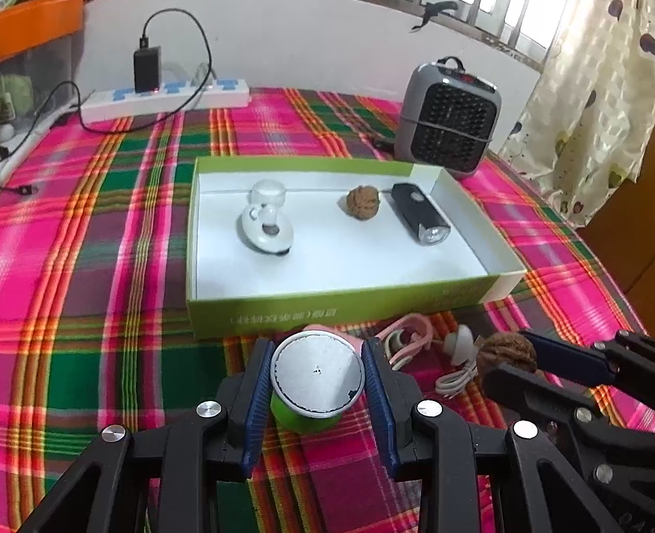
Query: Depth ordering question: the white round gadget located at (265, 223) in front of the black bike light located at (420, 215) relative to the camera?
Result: yes
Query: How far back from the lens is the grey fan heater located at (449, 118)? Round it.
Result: ~31 cm
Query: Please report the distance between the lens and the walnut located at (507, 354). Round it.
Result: ~12 cm
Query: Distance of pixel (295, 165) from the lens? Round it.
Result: ~26 cm
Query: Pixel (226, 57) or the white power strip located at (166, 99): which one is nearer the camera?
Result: the white power strip located at (166, 99)
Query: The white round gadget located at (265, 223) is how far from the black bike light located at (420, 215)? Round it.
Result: ~13 cm
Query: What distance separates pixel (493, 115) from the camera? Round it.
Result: ~31 cm
